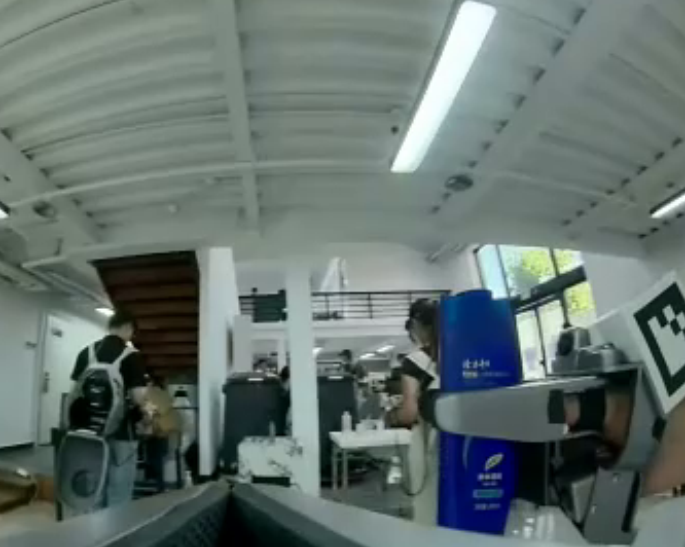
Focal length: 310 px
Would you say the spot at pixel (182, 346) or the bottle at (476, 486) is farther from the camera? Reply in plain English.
Of the two, the spot at pixel (182, 346) and the bottle at (476, 486), the farther is the spot at pixel (182, 346).
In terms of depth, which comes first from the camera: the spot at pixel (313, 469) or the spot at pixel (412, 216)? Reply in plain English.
Comparing the spot at pixel (313, 469) with the spot at pixel (412, 216), the nearer to the camera is the spot at pixel (313, 469).
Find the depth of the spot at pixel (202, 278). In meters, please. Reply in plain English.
From the lens, the spot at pixel (202, 278) is about 3.01 m away.
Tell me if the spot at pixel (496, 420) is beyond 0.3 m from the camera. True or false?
False
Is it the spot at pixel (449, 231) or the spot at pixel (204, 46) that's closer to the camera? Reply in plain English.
Looking at the spot at pixel (449, 231) and the spot at pixel (204, 46), the camera sits closer to the spot at pixel (204, 46).
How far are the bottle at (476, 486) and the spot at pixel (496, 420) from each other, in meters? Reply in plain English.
The direct distance between the bottle at (476, 486) and the spot at pixel (496, 420) works out to 0.05 m.
